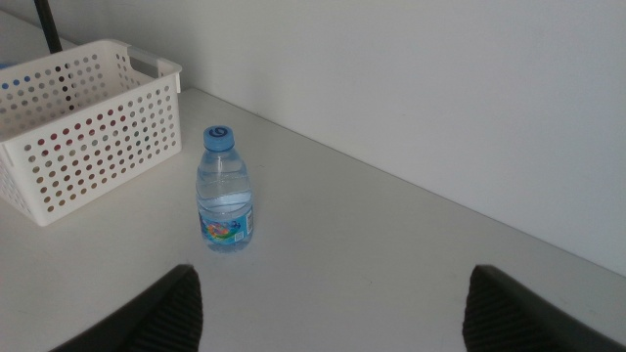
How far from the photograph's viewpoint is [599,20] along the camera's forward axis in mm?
440

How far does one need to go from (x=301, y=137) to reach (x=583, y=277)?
18.27 inches

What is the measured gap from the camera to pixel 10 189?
1.818 feet

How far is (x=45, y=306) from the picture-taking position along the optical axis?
48.8 cm

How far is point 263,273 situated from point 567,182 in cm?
38.8

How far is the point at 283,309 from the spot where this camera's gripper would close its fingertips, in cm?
40.0

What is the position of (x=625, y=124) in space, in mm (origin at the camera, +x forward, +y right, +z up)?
(475, 335, 54)

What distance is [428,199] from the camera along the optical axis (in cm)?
66.1

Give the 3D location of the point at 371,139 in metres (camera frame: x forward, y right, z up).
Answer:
(0.694, 0.091, 0.056)

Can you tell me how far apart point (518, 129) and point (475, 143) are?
0.059m

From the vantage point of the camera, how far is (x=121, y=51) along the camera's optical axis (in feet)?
2.333

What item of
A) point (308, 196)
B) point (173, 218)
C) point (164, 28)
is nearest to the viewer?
point (173, 218)

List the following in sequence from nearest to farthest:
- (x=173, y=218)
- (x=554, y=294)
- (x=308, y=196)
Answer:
(x=554, y=294) → (x=173, y=218) → (x=308, y=196)

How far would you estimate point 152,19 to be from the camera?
2.817 feet

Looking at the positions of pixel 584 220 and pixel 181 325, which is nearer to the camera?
pixel 181 325

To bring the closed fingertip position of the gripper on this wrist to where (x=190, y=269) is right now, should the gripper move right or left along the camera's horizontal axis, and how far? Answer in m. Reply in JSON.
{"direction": "left", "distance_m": 0.037}

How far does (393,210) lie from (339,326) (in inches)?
8.34

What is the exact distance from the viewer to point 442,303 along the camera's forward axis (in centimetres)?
51.4

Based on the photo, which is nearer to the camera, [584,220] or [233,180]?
[233,180]

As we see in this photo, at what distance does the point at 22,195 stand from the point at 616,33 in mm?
675

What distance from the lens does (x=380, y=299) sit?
20.24 inches

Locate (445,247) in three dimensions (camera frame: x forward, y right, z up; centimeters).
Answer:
(58.4, 17.5, -9.6)

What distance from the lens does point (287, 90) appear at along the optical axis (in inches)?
29.48

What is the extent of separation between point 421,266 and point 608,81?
0.290 metres

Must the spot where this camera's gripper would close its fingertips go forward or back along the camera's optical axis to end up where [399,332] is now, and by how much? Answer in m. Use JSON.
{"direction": "forward", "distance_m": 0.361}

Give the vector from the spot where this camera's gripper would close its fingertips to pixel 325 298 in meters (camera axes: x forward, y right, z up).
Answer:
(0.393, 0.008, -0.111)

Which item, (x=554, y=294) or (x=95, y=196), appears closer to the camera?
(x=554, y=294)
